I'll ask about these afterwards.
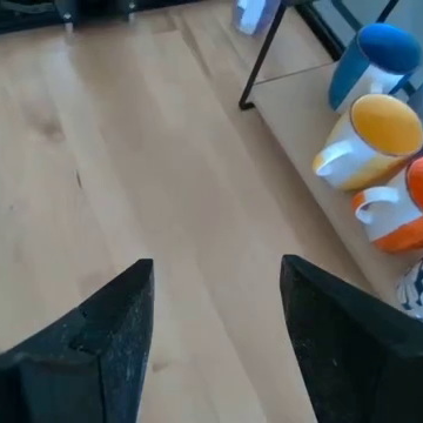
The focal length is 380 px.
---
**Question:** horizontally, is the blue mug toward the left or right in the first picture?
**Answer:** right

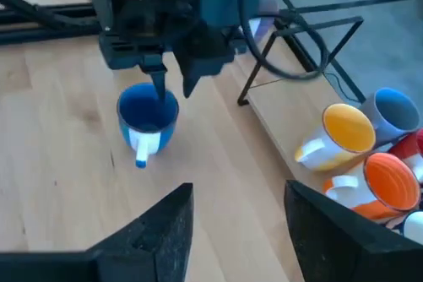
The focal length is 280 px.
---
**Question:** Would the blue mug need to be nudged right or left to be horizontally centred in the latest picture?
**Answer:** right

